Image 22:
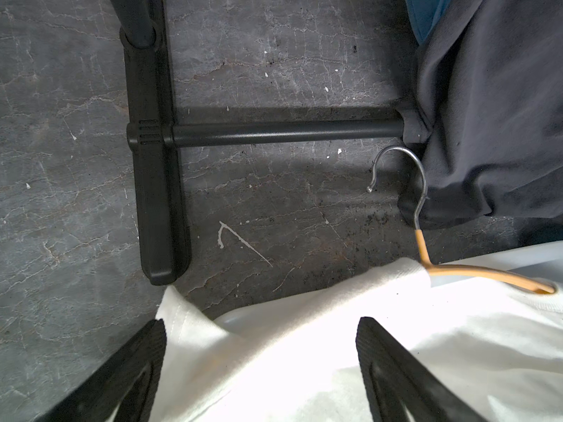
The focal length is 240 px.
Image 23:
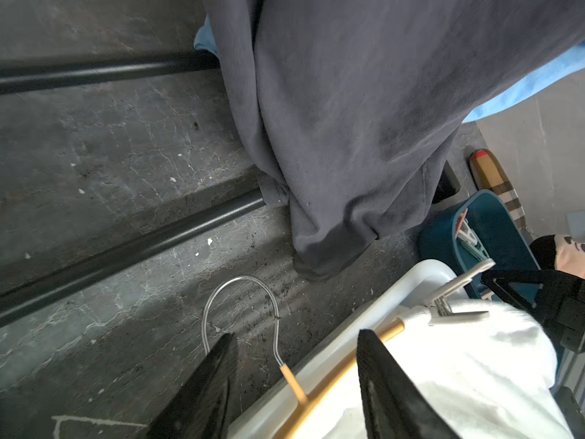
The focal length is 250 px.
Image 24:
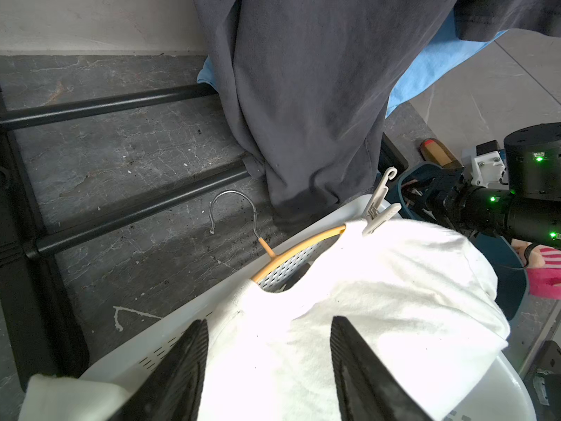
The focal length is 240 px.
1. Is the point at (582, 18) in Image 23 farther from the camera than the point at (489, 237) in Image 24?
No.
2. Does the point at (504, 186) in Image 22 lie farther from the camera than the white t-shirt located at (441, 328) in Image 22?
Yes.
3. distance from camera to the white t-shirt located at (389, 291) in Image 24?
25 cm.
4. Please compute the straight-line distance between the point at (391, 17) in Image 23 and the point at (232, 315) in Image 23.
25 cm.
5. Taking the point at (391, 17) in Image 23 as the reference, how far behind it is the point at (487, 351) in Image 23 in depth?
7 cm.
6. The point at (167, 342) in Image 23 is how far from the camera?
22 cm.
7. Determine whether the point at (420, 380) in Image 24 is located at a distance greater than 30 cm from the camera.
No.
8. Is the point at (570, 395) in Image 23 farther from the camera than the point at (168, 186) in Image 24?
Yes.
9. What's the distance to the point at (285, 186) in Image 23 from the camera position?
24 cm.
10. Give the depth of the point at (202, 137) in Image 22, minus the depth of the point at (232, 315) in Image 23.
-4 cm.
